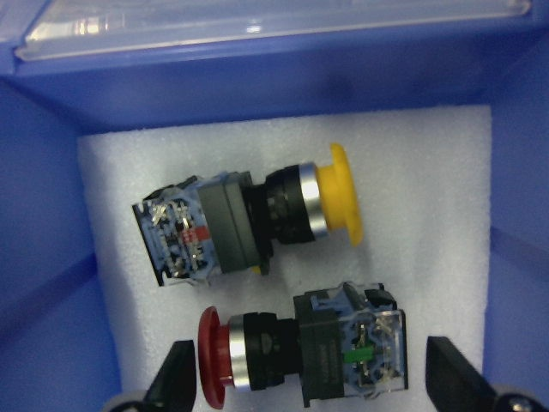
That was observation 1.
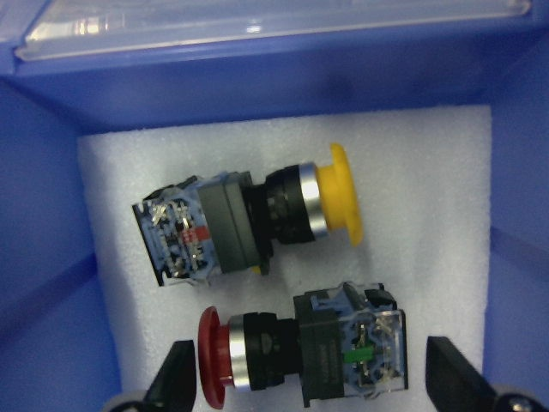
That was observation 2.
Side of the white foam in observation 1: right.
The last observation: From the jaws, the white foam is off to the right as seen in the photo.
